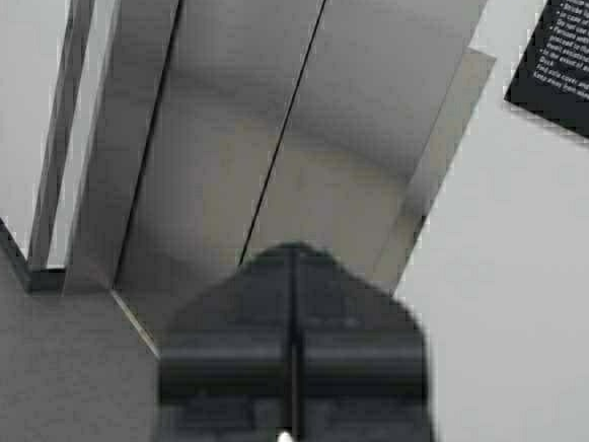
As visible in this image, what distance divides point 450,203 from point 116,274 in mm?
1499

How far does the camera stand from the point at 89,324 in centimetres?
197.9

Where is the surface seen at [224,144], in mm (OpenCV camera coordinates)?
(-176, -193, 1681)

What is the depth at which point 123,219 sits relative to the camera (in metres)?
2.04

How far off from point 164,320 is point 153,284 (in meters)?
0.12

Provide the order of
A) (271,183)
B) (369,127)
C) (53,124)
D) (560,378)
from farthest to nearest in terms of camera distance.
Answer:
(53,124)
(271,183)
(369,127)
(560,378)

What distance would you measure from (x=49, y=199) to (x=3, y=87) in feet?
1.56

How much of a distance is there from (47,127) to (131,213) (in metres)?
0.35

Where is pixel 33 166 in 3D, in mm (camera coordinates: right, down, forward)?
(-762, -159, 1958)

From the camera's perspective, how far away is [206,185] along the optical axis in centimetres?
174.8

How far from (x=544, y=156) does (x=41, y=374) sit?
1439 mm

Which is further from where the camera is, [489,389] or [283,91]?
[283,91]

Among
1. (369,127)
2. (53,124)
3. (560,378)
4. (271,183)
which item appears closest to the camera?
(560,378)

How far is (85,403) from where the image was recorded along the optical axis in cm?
169.4

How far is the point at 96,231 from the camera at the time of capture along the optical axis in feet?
6.58

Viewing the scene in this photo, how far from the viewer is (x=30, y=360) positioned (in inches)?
69.69

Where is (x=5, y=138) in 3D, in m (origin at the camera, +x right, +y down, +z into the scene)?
(-0.913, -0.261, 2.116)

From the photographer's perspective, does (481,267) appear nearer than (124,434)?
Yes

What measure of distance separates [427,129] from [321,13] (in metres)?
0.39

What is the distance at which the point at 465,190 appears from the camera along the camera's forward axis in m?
0.85

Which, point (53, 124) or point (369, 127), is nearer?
point (369, 127)

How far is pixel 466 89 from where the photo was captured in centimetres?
83.3

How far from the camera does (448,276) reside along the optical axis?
0.87 metres
